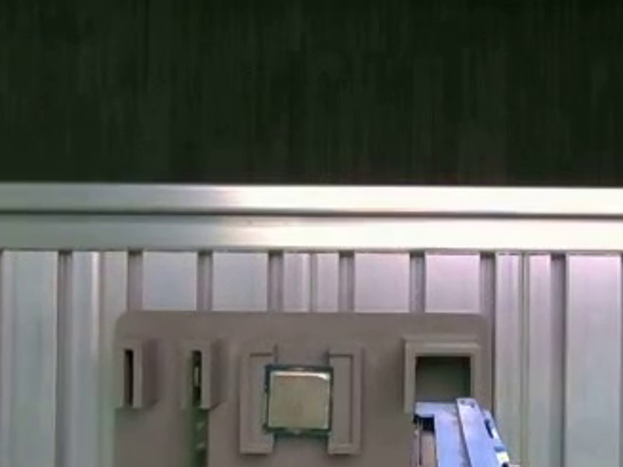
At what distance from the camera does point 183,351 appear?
404 millimetres
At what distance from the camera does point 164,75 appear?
1292 millimetres
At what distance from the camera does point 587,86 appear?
1204 millimetres
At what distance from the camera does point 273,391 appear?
406 millimetres
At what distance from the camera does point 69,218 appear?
446 millimetres
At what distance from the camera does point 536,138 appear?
1212 millimetres
